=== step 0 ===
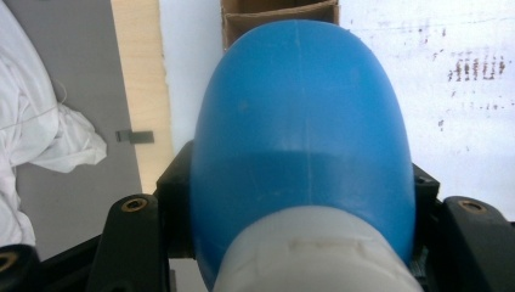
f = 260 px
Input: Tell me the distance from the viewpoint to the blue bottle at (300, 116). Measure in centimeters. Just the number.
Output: 6.8
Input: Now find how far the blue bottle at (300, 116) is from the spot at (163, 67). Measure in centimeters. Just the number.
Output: 40.1
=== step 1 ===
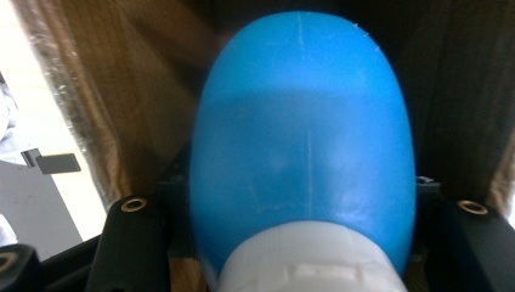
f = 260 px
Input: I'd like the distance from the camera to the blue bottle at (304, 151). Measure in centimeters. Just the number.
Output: 6.4
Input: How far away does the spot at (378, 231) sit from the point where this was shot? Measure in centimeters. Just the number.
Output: 6.5
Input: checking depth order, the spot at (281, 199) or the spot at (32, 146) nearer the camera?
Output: spot at (281, 199)
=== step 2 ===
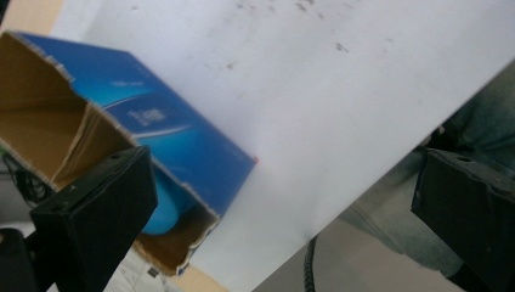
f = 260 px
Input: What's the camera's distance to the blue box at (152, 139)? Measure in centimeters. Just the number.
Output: 24.8
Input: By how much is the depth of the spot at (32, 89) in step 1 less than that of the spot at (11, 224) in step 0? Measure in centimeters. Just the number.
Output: 97.4
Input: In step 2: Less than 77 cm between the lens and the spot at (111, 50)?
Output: Yep.
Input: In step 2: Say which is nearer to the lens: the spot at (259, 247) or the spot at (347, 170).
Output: spot at (347, 170)
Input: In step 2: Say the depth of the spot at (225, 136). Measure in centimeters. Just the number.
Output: 38.2
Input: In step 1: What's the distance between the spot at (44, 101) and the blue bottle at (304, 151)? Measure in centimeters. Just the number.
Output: 28.6
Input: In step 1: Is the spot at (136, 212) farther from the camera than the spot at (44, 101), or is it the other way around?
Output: spot at (44, 101)
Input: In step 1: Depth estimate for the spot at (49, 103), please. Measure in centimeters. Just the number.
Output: 24.8
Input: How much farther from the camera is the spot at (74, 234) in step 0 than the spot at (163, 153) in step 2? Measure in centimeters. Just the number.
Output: 103.6
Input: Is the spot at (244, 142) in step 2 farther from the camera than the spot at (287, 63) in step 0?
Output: Yep.
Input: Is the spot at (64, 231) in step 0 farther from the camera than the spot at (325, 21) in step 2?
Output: Yep.
